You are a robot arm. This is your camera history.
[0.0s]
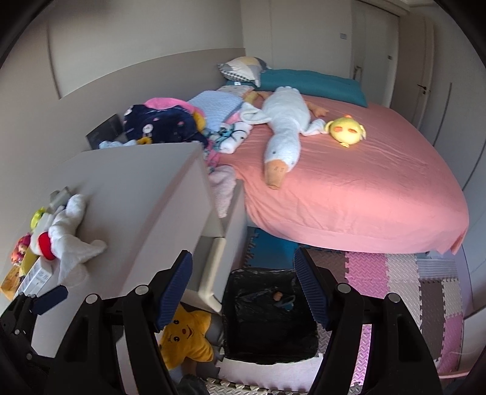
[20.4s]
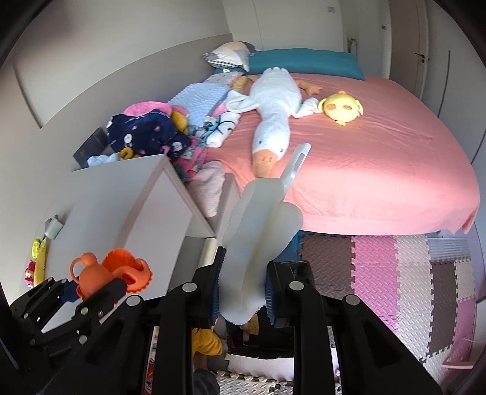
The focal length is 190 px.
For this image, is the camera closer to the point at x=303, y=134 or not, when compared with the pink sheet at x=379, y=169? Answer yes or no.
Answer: No.
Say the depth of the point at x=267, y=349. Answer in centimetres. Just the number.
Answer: 53.8
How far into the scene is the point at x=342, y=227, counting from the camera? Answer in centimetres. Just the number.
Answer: 81.5
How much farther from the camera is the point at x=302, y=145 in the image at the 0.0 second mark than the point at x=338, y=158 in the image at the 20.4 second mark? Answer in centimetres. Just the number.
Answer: 19.2
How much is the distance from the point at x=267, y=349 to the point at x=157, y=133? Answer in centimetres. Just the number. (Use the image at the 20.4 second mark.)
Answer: 83.5
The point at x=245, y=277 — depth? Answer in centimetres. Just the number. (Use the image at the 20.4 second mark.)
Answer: 9.0
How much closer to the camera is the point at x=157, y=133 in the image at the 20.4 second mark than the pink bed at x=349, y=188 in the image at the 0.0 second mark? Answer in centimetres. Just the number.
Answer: 16.4
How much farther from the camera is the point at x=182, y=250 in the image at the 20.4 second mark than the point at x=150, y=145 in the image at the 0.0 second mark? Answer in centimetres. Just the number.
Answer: 19.2
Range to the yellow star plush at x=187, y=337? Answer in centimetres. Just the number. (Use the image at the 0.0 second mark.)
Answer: 62.2
